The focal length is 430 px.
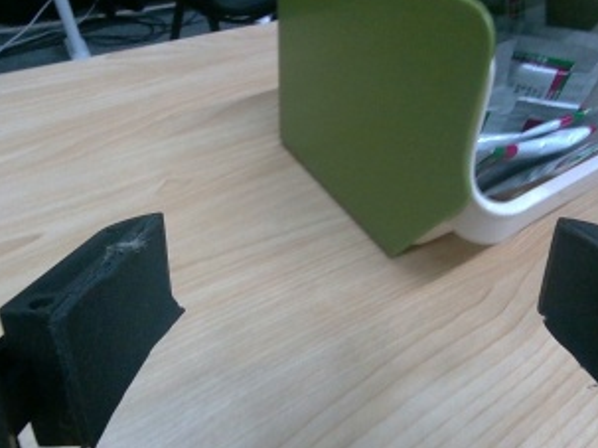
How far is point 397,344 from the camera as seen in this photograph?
0.190 m

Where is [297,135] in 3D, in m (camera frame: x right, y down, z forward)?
(-0.001, -0.054, 0.261)

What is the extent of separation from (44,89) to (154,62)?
87mm

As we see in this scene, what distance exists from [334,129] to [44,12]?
197.2cm

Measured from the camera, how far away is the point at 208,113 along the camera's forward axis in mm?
313

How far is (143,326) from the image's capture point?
0.084 meters

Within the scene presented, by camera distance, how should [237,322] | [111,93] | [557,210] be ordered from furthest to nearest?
[111,93] → [557,210] → [237,322]

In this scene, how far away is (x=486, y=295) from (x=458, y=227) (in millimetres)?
55

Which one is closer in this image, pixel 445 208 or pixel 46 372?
pixel 46 372

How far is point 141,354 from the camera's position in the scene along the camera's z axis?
0.275 ft

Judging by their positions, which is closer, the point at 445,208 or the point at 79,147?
the point at 445,208

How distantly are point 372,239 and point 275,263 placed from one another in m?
0.055

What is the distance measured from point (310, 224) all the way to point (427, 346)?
0.090m

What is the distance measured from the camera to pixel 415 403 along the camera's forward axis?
0.172 meters

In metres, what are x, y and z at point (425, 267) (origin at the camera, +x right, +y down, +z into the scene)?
(0.066, 0.023, 0.220)

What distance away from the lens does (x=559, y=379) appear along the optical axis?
0.180m

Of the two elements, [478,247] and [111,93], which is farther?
[111,93]

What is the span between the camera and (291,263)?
22.1 centimetres

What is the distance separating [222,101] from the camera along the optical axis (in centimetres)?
32.5

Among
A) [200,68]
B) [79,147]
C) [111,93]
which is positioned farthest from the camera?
[200,68]

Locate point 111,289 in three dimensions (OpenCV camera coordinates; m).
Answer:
(-0.032, 0.011, 0.074)

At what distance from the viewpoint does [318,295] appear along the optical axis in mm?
208

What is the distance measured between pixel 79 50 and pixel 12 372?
183.2 centimetres
